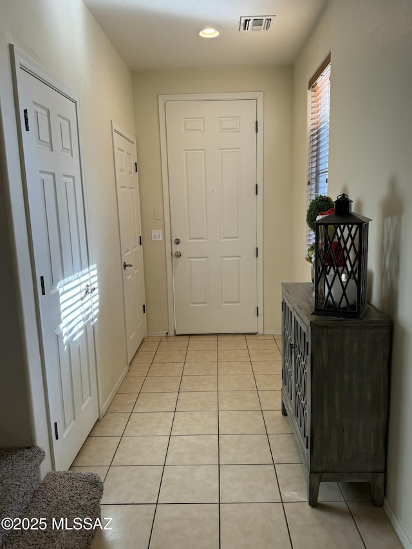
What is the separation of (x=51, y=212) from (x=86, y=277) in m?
0.58

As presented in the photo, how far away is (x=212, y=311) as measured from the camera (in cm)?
429

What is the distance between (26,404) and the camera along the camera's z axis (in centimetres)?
175

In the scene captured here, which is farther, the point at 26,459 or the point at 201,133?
the point at 201,133

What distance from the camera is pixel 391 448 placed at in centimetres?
172

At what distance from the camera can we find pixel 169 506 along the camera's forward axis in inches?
73.7

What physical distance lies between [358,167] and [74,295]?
67.9 inches

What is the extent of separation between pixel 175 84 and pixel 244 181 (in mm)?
1168

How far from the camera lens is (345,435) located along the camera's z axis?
1767 millimetres

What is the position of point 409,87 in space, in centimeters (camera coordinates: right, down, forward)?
(78, -72, 152)

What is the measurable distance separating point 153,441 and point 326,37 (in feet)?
9.50

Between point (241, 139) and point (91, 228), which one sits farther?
point (241, 139)

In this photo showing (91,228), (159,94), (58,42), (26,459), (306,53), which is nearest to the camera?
(26,459)

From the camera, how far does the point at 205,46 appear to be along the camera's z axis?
131 inches

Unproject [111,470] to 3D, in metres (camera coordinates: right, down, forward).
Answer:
(-0.51, 1.06, 2.15)

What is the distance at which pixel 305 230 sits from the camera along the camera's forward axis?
3535 millimetres

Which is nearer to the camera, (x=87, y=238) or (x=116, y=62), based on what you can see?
(x=87, y=238)

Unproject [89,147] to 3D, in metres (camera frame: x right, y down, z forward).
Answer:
(-0.77, -0.85, 2.63)

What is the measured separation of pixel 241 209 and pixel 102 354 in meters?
2.11

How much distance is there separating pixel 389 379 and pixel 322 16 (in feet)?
8.20

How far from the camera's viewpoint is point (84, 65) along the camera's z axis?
102 inches

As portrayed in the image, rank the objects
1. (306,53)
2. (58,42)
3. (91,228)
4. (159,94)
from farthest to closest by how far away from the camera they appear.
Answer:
(159,94), (306,53), (91,228), (58,42)

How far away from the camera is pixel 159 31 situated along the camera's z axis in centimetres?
301
